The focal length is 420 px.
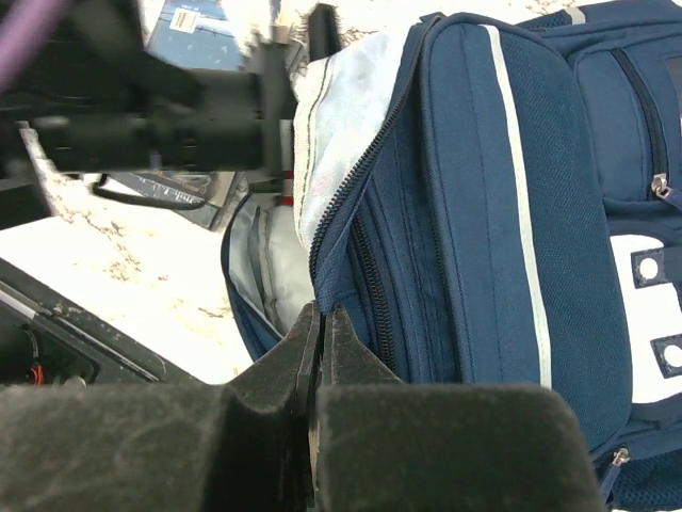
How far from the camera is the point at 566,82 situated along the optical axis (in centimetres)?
24.9

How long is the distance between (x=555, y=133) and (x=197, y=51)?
1.190 ft

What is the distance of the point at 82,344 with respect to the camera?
476 millimetres

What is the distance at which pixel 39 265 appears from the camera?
19.55 inches

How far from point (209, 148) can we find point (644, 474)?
0.356 meters

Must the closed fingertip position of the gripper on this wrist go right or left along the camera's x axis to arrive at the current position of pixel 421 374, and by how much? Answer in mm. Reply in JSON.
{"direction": "right", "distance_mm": 41}

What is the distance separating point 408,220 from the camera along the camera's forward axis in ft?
0.661

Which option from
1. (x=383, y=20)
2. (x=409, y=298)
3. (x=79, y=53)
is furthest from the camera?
(x=383, y=20)

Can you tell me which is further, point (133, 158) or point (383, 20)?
point (383, 20)

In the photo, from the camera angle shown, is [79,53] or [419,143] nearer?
[79,53]

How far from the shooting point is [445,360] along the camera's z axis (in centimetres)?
20.3

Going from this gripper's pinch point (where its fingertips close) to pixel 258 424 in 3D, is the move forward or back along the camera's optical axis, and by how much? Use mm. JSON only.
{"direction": "back", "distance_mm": 106}

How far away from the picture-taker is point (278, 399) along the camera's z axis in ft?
0.229

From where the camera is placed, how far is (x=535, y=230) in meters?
0.227

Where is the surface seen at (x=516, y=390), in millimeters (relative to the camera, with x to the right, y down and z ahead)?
(14, 11, 33)

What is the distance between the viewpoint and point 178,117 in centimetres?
20.4

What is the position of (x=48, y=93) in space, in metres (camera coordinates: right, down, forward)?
(-0.120, -0.067, 0.167)

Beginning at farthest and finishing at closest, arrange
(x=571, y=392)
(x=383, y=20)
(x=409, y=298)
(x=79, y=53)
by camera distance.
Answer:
(x=383, y=20)
(x=571, y=392)
(x=409, y=298)
(x=79, y=53)

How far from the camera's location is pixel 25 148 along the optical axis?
180 millimetres

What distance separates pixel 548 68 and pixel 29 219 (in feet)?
0.950

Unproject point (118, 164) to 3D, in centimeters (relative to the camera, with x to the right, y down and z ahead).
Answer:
(-11.3, -4.7, 20.8)

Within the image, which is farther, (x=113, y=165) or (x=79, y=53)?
(x=113, y=165)

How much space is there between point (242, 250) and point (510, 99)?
9.79 inches

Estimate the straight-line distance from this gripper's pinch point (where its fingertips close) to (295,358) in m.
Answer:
0.056

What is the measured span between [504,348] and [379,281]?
7.7 cm

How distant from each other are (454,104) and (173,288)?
366 mm

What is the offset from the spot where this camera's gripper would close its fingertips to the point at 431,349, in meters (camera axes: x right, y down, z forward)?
(0.047, 0.024, 0.052)
